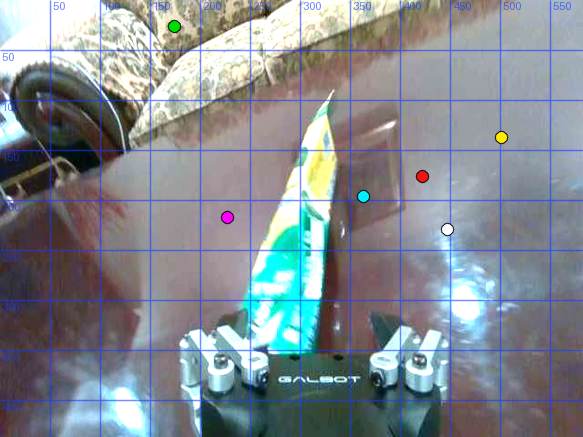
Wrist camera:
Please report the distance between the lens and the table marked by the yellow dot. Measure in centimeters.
30.9
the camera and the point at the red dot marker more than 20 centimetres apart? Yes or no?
yes
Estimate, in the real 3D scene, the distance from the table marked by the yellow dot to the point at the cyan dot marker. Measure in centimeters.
15.0
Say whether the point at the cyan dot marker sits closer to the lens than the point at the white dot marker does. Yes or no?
no
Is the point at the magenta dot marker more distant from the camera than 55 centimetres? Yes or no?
no
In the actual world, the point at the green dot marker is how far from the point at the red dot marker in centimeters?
145.4
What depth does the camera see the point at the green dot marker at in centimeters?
140.0
